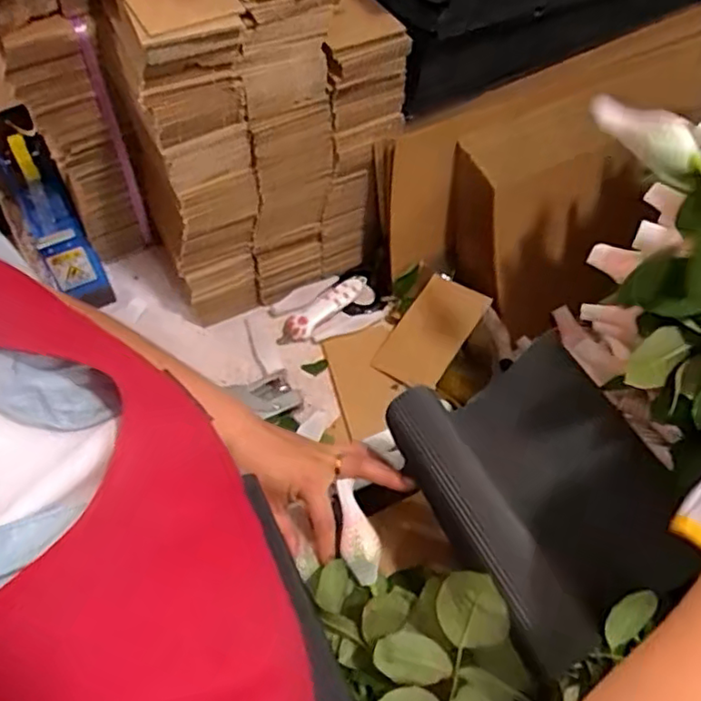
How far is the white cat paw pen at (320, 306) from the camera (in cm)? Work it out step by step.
Opposite edges: (283, 340), (362, 276)
Actual size across the view ≈ 12.1 cm
Apparent size = √((362 - 283)² + (340 - 276)²) = 102 px
Focal length ≈ 620 px
Depth = focal length · actual size / apparent size = 620 · 12.1 / 102 = 73.5 cm
